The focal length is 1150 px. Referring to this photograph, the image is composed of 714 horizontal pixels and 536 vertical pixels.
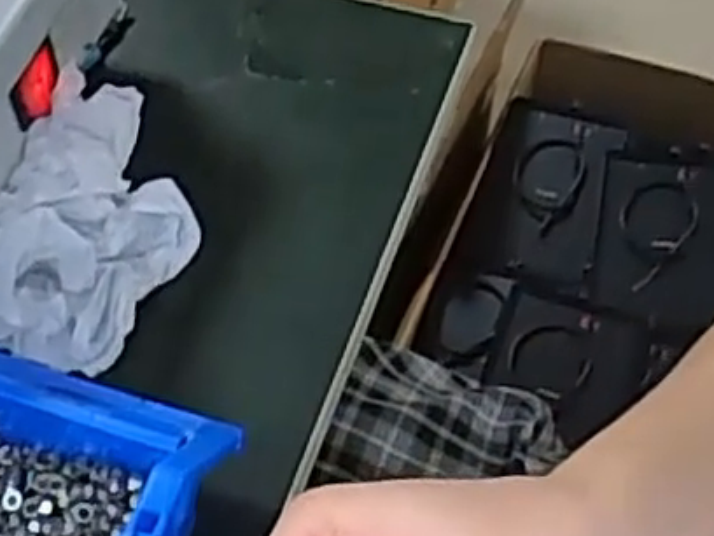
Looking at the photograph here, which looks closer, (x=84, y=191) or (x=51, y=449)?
(x=51, y=449)

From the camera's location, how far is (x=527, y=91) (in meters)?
1.136

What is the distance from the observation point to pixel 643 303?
1.012m

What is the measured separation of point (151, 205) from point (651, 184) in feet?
2.314

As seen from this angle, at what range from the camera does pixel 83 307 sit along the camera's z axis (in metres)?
0.437

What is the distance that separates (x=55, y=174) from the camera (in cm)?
43.6

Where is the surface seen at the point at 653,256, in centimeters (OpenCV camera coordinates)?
(26.2, -1.0, 103.8)

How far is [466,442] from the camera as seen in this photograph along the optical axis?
22.79 inches

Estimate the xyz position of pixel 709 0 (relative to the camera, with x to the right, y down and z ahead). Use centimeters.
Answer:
(56.3, -42.7, 189.1)

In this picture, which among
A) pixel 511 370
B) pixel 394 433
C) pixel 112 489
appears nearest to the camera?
pixel 112 489

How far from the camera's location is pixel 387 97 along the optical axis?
0.516 metres

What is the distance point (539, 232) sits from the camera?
1.053 meters

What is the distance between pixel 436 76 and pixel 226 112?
0.097 metres

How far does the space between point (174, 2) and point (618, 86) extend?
67.4cm

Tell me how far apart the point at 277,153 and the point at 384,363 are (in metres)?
0.147

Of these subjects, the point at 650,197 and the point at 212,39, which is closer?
the point at 212,39

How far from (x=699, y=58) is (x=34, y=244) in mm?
1684

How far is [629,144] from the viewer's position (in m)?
1.089

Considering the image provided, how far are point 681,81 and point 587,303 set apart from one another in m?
0.274

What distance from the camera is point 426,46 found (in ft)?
1.770

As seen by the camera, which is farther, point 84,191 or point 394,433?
point 394,433

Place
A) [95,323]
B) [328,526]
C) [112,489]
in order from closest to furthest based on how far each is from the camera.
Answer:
[328,526], [112,489], [95,323]

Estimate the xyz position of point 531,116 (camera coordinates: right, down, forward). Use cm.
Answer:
(16.5, -14.4, 110.9)
